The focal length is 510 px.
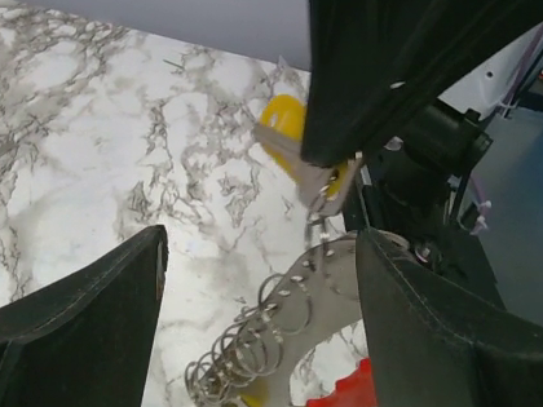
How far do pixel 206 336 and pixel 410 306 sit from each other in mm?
322

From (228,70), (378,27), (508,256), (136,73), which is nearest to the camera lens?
(378,27)

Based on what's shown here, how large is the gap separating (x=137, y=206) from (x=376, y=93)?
1.195ft

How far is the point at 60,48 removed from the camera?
1.966 feet

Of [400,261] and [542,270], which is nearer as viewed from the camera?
[400,261]

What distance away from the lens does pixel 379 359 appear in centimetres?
11.6

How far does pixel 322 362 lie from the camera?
40.4 centimetres

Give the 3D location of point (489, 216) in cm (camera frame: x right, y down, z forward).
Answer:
(26.3, 1.5, 60.6)

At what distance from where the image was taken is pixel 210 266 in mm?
438

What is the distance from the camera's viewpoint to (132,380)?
117mm

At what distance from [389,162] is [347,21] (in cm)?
47.6

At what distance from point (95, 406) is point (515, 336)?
0.073m

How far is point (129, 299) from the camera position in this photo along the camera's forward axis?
0.114 metres

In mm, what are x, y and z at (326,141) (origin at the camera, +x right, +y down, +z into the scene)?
(16, -18, 146)

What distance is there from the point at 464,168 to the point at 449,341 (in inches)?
18.07

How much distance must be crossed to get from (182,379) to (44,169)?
23.1cm

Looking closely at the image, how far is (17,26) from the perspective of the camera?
606mm

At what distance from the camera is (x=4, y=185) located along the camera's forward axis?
435 millimetres

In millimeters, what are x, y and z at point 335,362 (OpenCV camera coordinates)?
(51, 125, 407)

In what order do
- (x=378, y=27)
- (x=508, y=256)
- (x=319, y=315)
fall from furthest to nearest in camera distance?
(x=508, y=256)
(x=319, y=315)
(x=378, y=27)

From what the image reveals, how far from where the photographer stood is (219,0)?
0.706 m

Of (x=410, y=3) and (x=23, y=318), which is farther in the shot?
(x=410, y=3)

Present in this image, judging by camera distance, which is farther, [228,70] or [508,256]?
[228,70]
